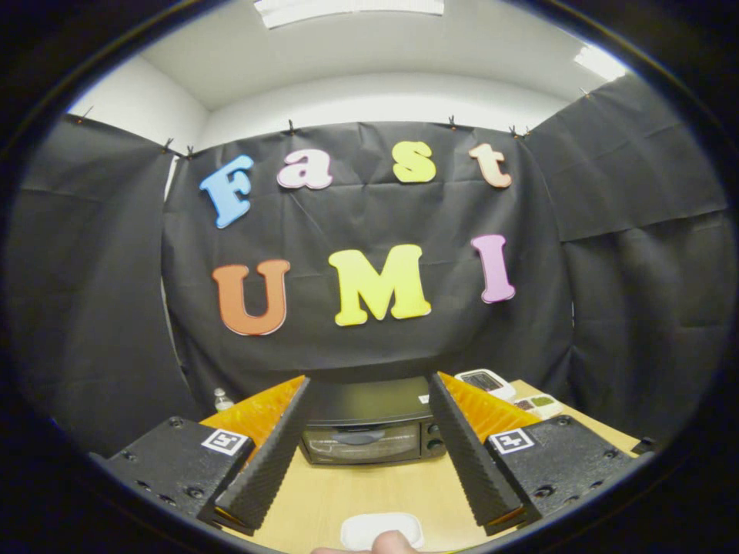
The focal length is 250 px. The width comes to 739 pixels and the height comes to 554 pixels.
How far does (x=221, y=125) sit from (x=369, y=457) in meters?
1.940

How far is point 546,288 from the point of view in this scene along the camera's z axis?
912 millimetres

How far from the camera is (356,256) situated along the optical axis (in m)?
0.903

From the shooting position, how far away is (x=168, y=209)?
76.7 centimetres

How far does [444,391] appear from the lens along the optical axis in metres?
0.117

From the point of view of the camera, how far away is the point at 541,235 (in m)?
0.945

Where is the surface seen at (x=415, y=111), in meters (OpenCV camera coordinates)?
(0.259, -1.106, 1.097)

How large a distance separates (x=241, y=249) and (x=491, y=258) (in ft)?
3.227

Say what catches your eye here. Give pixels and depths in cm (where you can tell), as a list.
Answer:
- oven (366, 431): 41.4 cm
- white dish (380, 525)

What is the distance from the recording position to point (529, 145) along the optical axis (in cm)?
101.8

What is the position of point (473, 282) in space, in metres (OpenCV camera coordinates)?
(0.400, 0.021, 0.901)

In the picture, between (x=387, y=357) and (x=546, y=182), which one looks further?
(x=546, y=182)

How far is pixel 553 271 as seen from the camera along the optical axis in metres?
0.920

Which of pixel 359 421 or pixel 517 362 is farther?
pixel 517 362

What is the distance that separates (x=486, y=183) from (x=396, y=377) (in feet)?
3.403

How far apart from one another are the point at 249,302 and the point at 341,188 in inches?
24.02

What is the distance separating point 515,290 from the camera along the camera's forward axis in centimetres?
91.9

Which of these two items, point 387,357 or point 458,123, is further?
point 458,123
